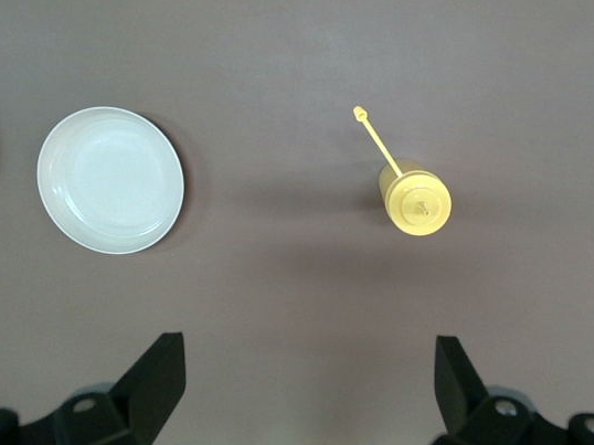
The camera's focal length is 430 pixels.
Prompt: Could you tell me the width of the white plate at <109, 169>? No need to be exact.
Response: Around 20 centimeters, I'd say.

Prompt: i need the depth for the white plate at <109, 169>
No need to be exact.
Response: 58 centimeters, roughly.

